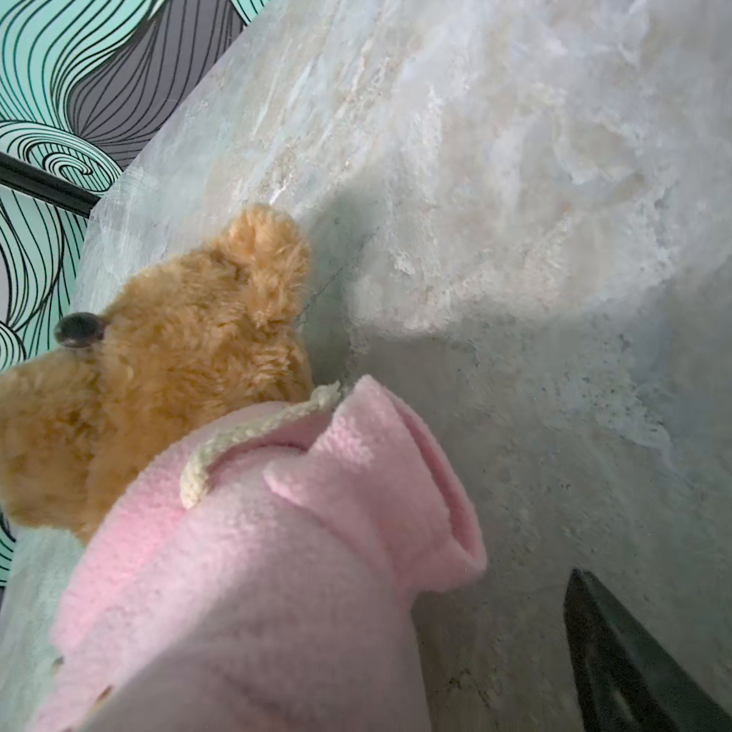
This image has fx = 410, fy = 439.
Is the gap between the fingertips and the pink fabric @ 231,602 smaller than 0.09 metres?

yes

